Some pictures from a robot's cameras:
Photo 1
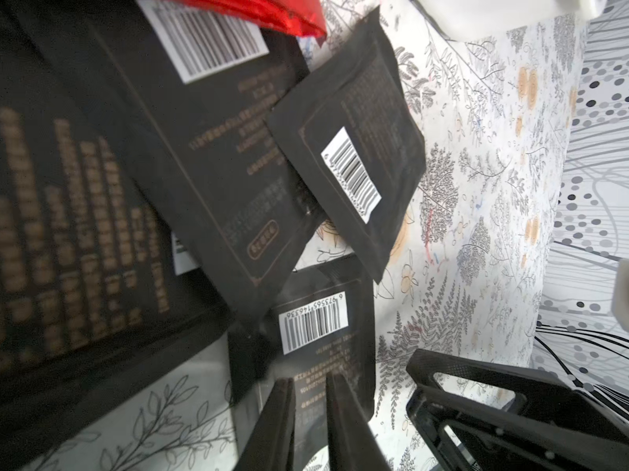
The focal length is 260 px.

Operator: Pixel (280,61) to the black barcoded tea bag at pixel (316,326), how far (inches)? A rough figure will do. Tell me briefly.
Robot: approx 4 inches
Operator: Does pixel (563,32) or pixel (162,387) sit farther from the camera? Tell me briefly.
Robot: Pixel (563,32), it's more distant.
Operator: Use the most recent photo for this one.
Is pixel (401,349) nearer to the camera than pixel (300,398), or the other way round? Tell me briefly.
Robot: Pixel (300,398) sits closer.
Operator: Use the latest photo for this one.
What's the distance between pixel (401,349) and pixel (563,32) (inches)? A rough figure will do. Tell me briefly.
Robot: Straight line: 18 inches.
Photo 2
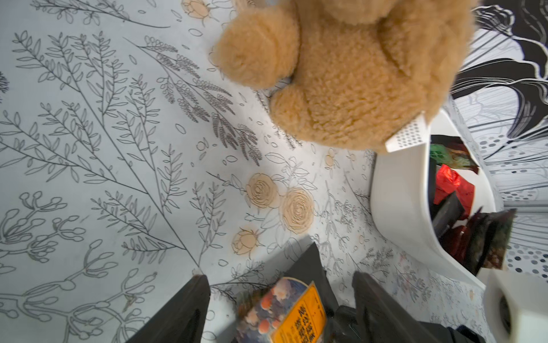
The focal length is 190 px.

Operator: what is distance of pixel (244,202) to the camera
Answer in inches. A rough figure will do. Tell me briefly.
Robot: About 6 inches.
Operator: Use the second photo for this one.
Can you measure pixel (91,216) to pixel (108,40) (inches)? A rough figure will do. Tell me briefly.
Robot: It comes to 4 inches.
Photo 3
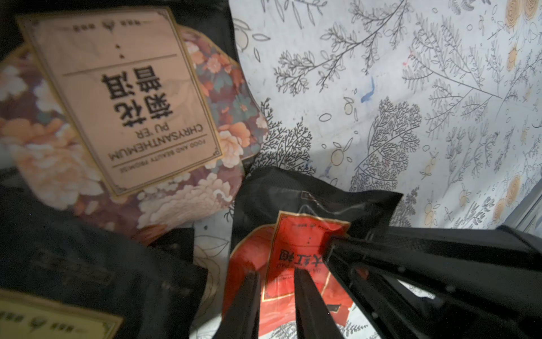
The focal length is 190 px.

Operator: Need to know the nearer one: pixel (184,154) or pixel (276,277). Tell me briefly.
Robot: The closer one is pixel (184,154).
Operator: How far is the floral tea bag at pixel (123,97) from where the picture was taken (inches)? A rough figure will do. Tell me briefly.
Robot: Estimated at 2 inches.
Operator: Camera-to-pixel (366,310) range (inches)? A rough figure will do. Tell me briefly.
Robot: Its depth is about 3 inches.
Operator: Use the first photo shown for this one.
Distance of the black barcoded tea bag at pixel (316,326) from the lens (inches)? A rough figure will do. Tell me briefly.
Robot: About 5 inches.
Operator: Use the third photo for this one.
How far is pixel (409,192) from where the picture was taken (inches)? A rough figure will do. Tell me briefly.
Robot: About 6 inches from the camera.
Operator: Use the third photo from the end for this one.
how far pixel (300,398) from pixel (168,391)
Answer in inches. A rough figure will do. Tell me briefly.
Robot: About 2 inches.
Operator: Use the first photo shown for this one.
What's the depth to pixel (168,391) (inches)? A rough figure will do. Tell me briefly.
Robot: Roughly 3 inches from the viewpoint.
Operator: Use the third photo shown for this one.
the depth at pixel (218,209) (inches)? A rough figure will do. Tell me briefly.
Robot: 3 inches or so.
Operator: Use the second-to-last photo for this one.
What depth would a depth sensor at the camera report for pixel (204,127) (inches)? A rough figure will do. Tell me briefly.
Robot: Roughly 6 inches from the viewpoint.
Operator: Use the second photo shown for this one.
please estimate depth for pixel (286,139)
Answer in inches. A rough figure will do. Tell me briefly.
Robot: The camera is 7 inches from pixel (286,139).
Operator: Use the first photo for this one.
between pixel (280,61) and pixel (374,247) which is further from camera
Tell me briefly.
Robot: Pixel (374,247) is deeper.
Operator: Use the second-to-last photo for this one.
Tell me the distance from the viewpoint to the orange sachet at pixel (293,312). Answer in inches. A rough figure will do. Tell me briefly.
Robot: Roughly 5 inches.
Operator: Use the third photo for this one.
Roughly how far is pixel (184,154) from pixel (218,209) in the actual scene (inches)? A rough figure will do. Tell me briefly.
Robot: I'd say 1 inch.
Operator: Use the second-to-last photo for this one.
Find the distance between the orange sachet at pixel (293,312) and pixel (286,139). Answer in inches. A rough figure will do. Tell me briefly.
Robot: Close to 5 inches.
